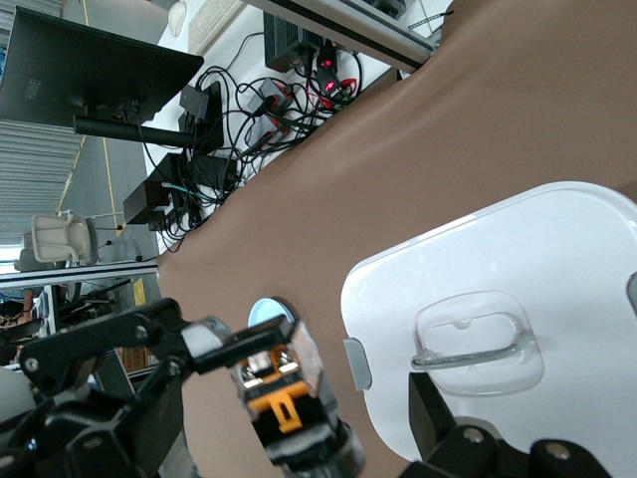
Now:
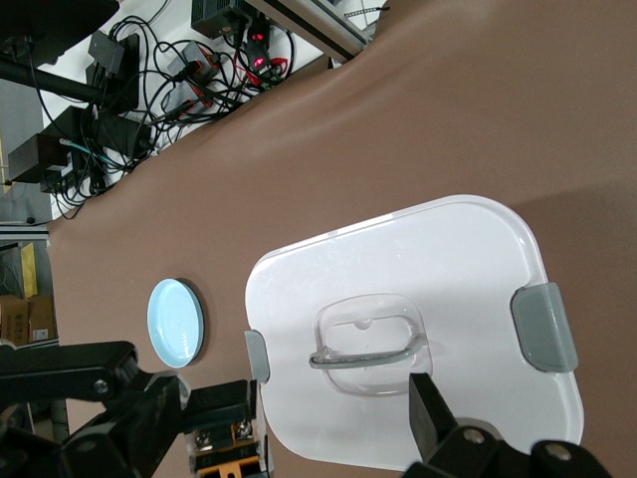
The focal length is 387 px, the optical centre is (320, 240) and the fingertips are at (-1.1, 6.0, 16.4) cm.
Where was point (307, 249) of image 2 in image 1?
[397, 255]
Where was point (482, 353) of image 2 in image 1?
[599, 345]
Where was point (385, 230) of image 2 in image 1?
[475, 228]
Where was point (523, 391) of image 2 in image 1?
out of view
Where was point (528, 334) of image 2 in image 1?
out of view
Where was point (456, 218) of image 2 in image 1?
[552, 207]
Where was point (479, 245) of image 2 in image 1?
[582, 232]
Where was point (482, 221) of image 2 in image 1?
[582, 207]
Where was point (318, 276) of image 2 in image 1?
[412, 280]
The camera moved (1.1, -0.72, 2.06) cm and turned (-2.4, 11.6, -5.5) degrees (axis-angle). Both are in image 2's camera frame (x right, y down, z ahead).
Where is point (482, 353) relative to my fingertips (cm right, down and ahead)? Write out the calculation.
Same point in image 1: (599, 345)
Lens distortion: small, but the point shifts too little to triangulate reliably
Depth by eye ≈ 31.5 cm
Right of the camera = (x - centre x) · depth / focal length = (482 - 320) · 31.5 / 387 = 13.2 cm
Down from the camera = (y - centre y) · depth / focal length = (353 - 240) · 31.5 / 387 = 9.2 cm
From the fingertips = (right, down, depth) - fingertips = (13.2, 9.2, 31.5) - (-1.1, 6.0, 16.4) = (14.3, 3.2, 15.1) cm
Between the fingers? no
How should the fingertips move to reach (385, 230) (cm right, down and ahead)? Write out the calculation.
Same point in image 1: (475, 228)
Lens distortion: small
Corrected for the turn = (475, 228) rotated by (2.4, -11.6, 5.5) degrees = (391, 223)
Parallax in y = 223 - 230 = -7 px, too small to triangulate
Depth by eye ≈ 36.1 cm
Right of the camera = (x - centre x) · depth / focal length = (385 - 320) · 36.1 / 387 = 6.1 cm
Down from the camera = (y - centre y) · depth / focal length = (230 - 240) · 36.1 / 387 = -0.9 cm
From the fingertips = (right, down, depth) - fingertips = (6.1, -0.9, 36.1) - (-1.1, 6.0, 16.4) = (7.2, -6.9, 19.7) cm
Between the fingers? no
